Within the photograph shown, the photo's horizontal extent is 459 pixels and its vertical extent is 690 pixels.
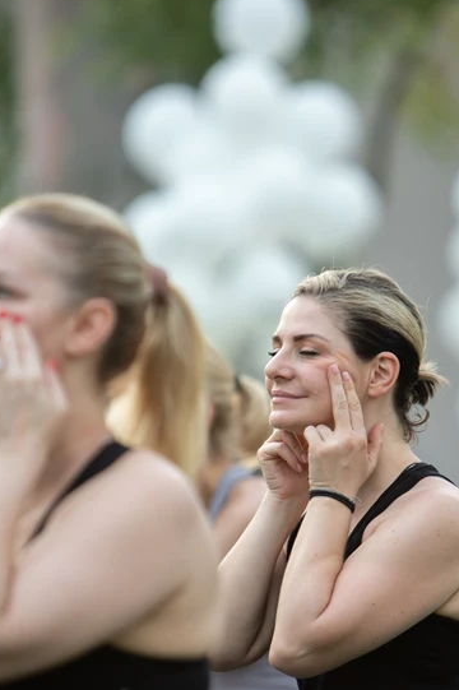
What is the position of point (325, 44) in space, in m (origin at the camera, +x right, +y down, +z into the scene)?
(0.69, -2.16, 23.60)

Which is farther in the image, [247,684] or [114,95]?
[114,95]

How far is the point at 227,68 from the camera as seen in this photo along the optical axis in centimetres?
1771

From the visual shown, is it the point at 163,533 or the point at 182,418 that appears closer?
the point at 163,533

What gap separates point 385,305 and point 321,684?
83 cm

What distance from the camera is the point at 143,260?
188 inches

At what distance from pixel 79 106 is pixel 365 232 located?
4307 millimetres

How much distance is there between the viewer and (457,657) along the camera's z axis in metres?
5.90

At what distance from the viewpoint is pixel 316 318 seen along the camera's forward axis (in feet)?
20.8

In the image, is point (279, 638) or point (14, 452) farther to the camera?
point (279, 638)

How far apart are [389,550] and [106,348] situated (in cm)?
136

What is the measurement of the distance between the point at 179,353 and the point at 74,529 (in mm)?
2836

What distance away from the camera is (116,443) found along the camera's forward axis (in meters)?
4.53

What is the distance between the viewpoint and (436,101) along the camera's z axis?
85.4 ft

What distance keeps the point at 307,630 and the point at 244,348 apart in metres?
11.6

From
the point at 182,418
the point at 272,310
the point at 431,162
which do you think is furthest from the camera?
the point at 431,162

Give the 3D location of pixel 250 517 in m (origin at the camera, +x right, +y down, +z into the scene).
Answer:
(0.05, 0.41, 7.86)

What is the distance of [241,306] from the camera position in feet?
54.9

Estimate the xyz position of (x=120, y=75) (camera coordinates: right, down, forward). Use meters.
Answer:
(-0.73, -1.79, 21.91)

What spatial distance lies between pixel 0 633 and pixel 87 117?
1810 cm

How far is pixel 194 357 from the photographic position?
715 centimetres

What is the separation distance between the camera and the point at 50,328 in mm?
4507

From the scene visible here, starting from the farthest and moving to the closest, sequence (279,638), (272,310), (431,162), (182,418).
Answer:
(431,162), (272,310), (182,418), (279,638)
